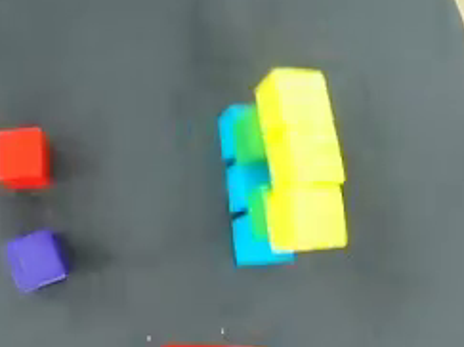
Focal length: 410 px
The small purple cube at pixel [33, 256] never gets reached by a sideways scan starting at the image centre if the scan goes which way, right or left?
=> Right.
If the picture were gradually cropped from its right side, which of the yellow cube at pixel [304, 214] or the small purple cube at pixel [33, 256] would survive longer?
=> The small purple cube.
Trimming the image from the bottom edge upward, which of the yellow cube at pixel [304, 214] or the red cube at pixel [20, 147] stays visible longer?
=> The red cube.
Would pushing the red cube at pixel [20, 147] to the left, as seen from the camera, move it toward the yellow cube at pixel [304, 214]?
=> No.
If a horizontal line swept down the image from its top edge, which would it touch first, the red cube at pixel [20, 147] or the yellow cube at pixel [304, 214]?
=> The red cube.
